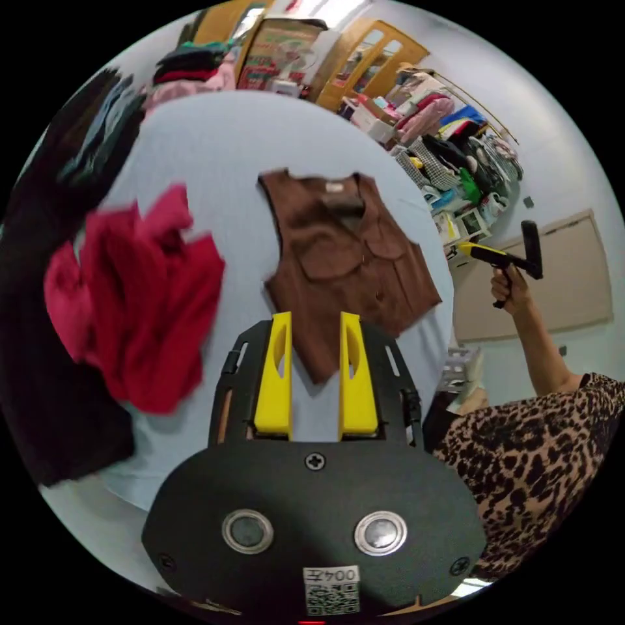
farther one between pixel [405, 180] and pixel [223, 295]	Pixel [405, 180].
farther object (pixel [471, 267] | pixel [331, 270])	Pixel [471, 267].
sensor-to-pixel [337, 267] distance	35 centimeters.
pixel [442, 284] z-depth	52 centimeters.
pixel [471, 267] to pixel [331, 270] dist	258 centimeters.
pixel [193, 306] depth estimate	19 centimeters.
